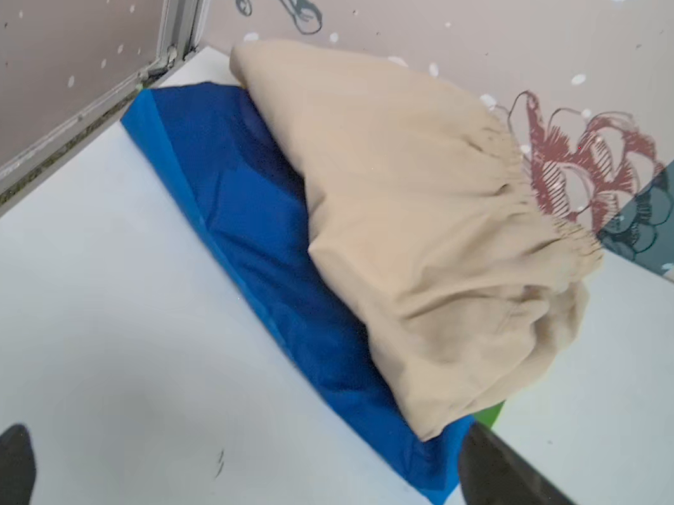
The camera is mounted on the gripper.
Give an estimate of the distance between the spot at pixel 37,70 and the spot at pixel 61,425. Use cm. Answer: 26.1 cm.
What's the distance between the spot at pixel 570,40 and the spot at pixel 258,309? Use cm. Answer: 40.9 cm.
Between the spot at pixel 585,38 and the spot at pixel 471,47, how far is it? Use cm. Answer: 10.0 cm.
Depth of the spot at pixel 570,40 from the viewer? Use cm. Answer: 46.5 cm.
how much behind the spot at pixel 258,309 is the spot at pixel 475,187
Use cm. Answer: 9.3 cm.
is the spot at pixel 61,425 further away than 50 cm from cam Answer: No.
